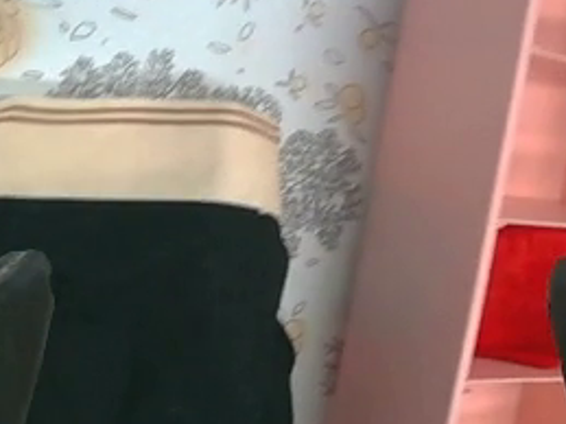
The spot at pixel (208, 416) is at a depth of 284 millimetres.
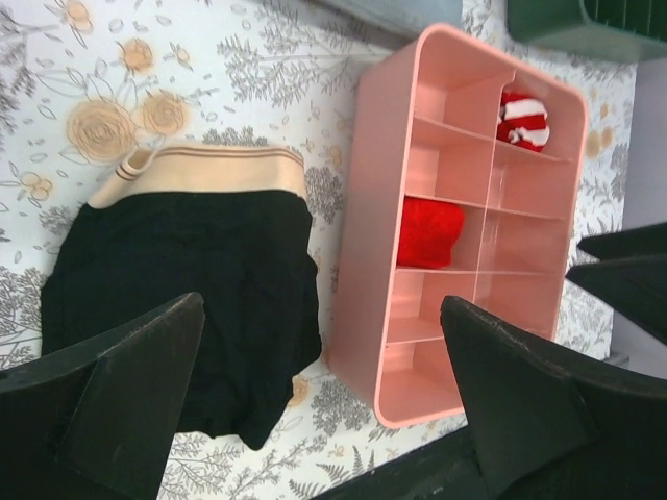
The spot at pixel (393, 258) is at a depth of 294 millimetres.
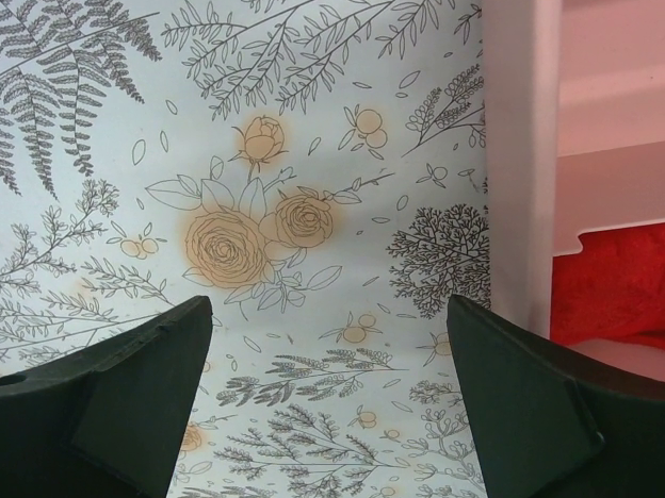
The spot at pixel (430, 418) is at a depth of 238 millimetres.
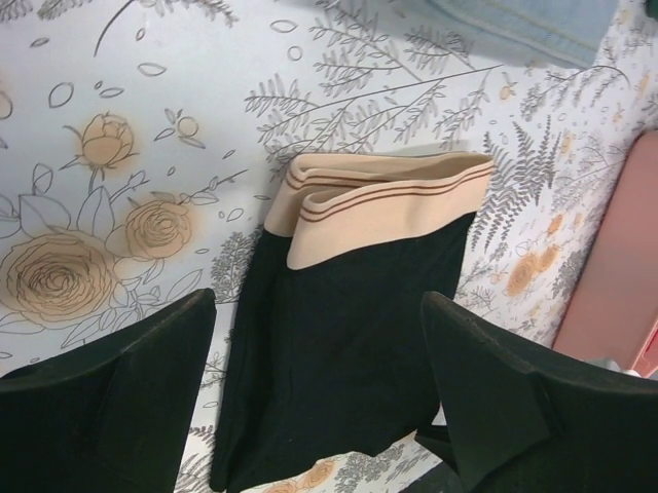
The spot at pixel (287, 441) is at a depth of 267 millimetres.
